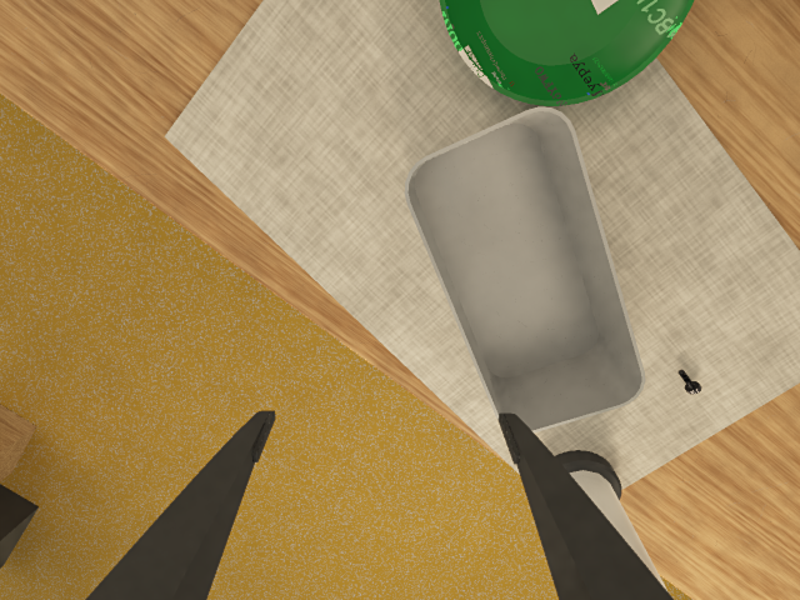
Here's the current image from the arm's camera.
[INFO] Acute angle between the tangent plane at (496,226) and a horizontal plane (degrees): 0°
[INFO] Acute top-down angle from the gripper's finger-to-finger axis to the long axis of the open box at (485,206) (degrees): 65°
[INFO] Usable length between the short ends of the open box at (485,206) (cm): 24.1 centimetres
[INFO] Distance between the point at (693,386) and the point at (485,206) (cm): 28.5 centimetres
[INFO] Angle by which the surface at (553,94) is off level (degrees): 34°
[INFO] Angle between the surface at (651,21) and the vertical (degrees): 65°
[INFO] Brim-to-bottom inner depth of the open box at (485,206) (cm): 9.3 centimetres
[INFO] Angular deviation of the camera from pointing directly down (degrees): 19°
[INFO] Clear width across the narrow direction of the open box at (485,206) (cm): 11.8 centimetres
